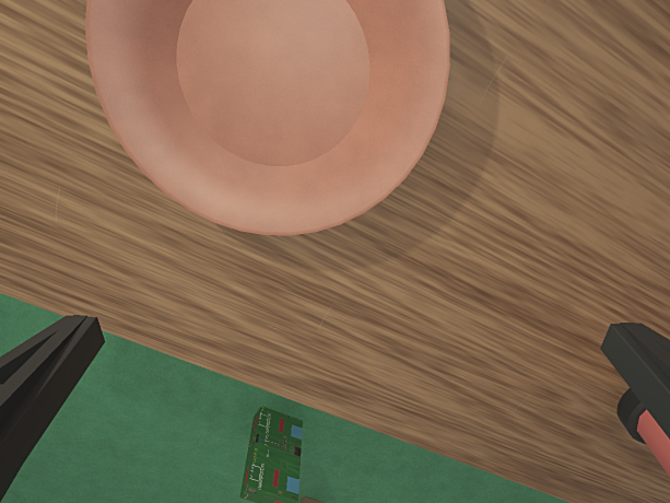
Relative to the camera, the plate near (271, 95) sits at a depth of 0.269 meters.
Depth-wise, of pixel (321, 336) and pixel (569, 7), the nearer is pixel (569, 7).
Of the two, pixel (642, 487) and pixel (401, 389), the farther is pixel (642, 487).
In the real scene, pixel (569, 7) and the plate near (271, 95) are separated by 0.180 meters, point to point.
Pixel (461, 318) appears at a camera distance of 0.368 meters.
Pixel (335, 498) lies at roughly 1.867 meters from the camera.
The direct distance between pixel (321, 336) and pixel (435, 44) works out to 0.239 meters.
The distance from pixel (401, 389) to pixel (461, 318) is 0.096 meters.
